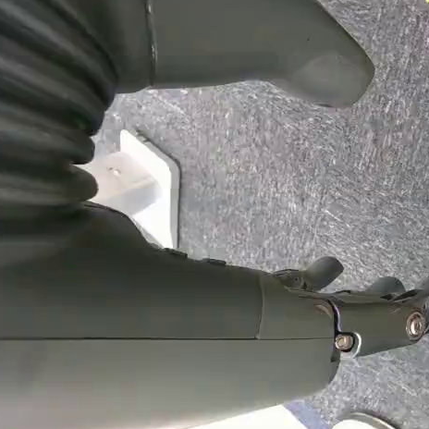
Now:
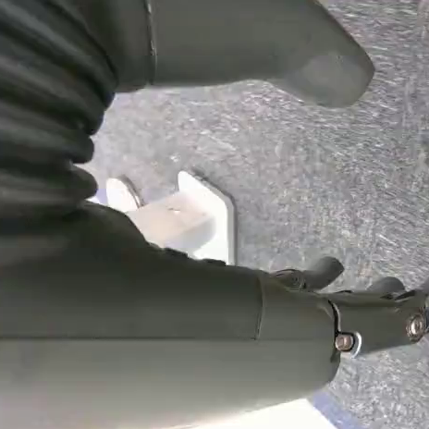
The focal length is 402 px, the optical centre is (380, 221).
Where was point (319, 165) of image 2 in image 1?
[269, 136]
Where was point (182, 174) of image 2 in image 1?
[124, 133]
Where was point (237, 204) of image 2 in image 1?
[182, 169]
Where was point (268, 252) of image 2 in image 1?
[213, 220]
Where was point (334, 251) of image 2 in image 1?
[279, 224]
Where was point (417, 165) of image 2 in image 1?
[365, 145]
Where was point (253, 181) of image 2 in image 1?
[201, 147]
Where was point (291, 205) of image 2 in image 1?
[239, 174]
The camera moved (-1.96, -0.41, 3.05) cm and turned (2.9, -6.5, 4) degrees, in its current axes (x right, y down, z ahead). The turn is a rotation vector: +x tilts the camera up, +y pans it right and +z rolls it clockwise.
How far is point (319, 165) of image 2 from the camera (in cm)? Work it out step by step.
Match in image 1: (269, 136)
Lens distortion: small
Without the rotation = (269, 136) rotated by (-2.9, 6.5, -4) degrees = (313, 165)
Disparity in x = 313 − 319 = -6 px, too small to triangulate
Estimated depth ≈ 98.3 cm
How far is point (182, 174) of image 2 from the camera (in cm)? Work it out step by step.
Match in image 1: (124, 133)
Lens distortion: small
Without the rotation = (124, 133) rotated by (-2.9, 6.5, -4) degrees = (181, 174)
Disparity in x = 181 − 182 = -1 px, too small to triangulate
Estimated depth ≈ 144.9 cm
